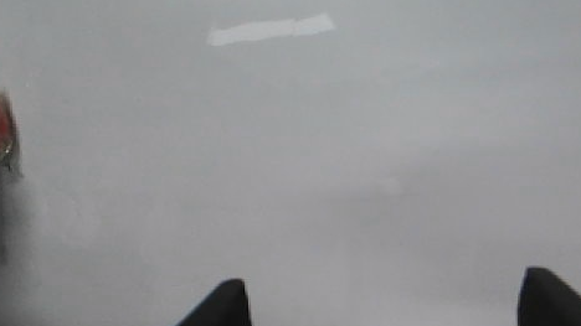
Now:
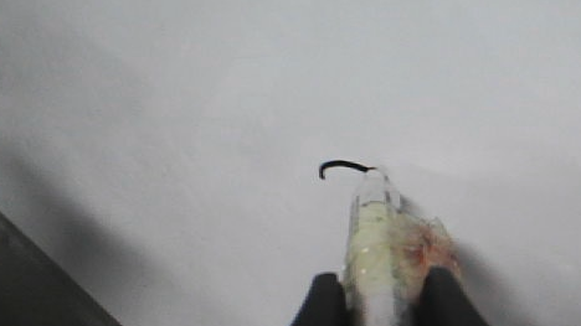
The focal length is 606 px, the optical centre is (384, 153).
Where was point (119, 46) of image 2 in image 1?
out of view
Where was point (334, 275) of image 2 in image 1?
on the gripper
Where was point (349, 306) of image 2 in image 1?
on the gripper
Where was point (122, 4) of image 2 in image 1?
out of view
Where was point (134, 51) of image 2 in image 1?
out of view
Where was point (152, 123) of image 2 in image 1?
out of view
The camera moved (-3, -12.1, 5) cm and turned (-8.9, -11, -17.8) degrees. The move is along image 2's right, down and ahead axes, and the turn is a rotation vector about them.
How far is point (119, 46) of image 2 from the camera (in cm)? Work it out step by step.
Same point in image 1: out of view, so can't triangulate
Depth by eye ≈ 29.7 cm
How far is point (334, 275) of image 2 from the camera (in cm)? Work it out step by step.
Same point in image 1: it moves with the camera, so can't triangulate
Depth by eye ≈ 11.3 cm
